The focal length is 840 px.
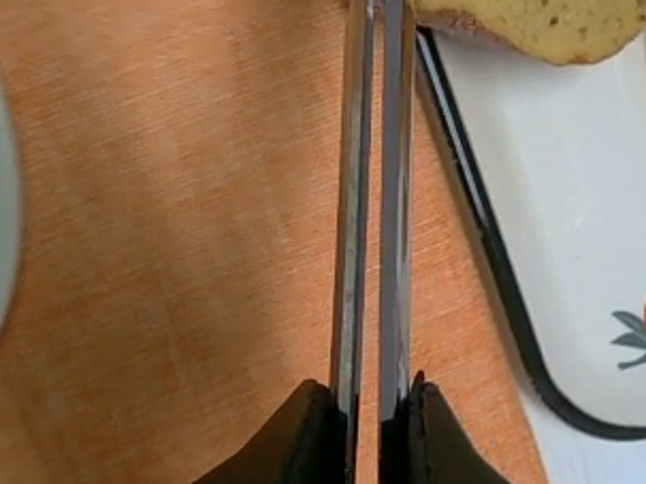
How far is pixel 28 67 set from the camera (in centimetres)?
23.9

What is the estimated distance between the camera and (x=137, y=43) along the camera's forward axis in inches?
9.45

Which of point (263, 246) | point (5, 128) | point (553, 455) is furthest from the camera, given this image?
point (553, 455)

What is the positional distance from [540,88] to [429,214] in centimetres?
5.6

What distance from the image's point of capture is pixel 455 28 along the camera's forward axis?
23.5cm

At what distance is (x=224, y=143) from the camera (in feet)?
0.81

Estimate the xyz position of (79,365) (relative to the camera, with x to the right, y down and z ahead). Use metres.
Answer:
(-0.072, 0.037, 0.255)

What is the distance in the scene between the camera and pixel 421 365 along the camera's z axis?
261 millimetres

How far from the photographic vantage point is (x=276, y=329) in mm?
259

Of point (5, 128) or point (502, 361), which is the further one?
point (502, 361)

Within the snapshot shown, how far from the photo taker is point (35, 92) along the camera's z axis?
0.24 metres

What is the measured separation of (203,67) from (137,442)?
11.5 centimetres

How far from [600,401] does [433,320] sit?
0.07 m

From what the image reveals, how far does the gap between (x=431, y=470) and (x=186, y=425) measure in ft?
0.58

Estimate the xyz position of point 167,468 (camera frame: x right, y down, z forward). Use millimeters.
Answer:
(-49, 72, 264)

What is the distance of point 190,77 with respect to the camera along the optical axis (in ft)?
0.80

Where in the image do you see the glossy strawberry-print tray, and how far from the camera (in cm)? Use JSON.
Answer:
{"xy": [576, 337], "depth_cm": 28.0}
